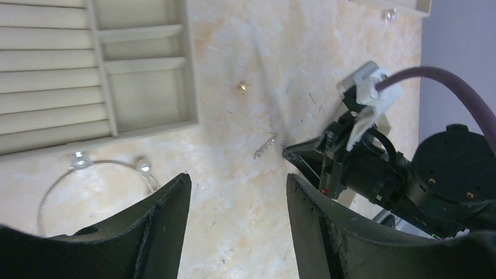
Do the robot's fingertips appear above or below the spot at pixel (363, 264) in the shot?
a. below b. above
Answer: b
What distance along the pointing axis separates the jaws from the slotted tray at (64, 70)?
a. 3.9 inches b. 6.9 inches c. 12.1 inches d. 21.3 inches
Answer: a
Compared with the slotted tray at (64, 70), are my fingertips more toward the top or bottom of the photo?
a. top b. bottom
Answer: b
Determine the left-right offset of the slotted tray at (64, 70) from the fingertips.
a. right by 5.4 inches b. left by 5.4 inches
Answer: b
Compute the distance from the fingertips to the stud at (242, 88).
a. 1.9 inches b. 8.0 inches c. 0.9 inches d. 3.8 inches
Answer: b
